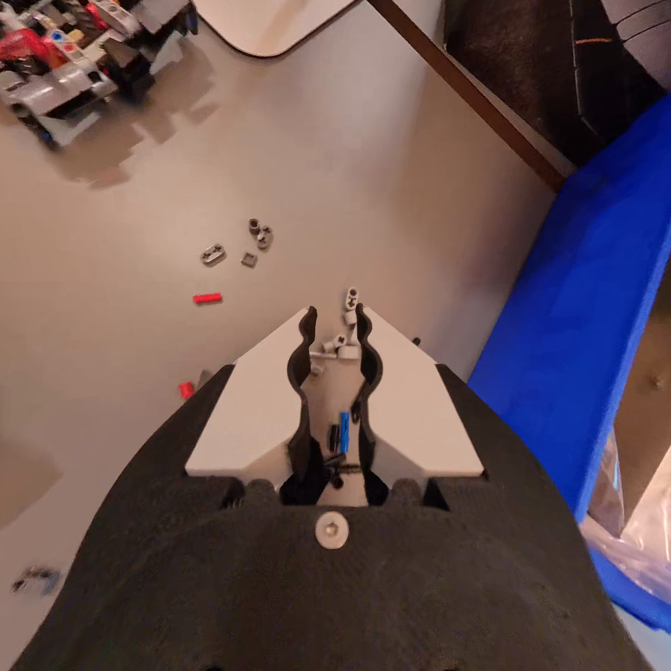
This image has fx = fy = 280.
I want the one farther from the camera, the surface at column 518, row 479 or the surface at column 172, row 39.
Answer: surface at column 172, row 39
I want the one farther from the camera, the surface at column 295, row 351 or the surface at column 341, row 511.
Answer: surface at column 295, row 351
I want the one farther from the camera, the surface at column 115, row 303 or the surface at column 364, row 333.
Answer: surface at column 115, row 303
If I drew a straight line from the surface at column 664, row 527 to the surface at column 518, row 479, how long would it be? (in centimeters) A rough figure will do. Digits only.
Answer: 21
